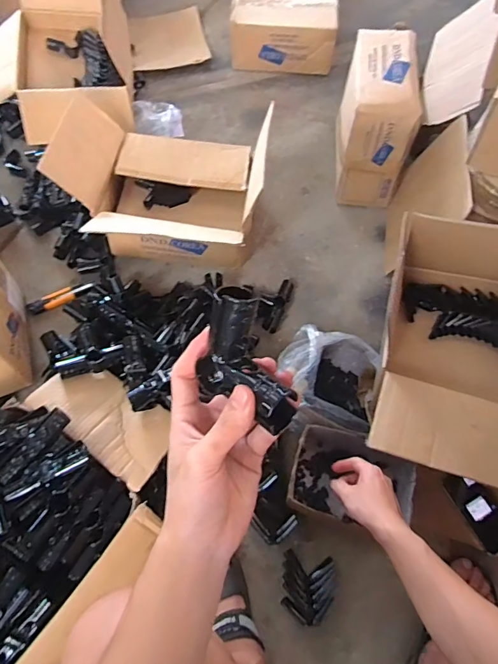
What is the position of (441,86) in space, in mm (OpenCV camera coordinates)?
(552, -705, 1244)

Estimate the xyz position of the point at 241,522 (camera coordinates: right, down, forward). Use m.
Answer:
(-0.005, 0.142, 0.323)

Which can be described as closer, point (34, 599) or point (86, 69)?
point (34, 599)

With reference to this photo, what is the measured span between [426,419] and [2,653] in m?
0.696

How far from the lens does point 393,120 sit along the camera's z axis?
3.070ft

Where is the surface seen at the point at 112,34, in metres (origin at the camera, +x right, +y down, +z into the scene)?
(-0.356, -0.775, 1.127)

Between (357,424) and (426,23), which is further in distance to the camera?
(426,23)

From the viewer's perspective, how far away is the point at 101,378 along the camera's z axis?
0.804 metres

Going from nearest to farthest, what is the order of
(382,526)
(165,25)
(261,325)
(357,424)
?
(382,526)
(357,424)
(261,325)
(165,25)

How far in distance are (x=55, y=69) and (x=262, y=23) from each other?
632mm

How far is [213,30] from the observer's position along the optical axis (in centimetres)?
160.3

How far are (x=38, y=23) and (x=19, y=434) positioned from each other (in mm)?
1185

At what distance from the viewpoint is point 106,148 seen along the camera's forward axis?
39.46 inches

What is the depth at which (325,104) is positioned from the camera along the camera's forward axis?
4.391ft

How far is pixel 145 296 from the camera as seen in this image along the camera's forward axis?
37.33 inches

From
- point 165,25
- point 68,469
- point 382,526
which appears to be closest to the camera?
point 382,526

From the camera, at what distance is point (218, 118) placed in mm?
1335

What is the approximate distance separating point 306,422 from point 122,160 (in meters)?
0.738

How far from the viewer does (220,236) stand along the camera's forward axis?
878mm

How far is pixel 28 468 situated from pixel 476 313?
2.801ft

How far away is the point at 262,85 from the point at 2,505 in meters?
1.420

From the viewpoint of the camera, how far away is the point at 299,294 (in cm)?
101.0

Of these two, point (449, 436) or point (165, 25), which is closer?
point (449, 436)
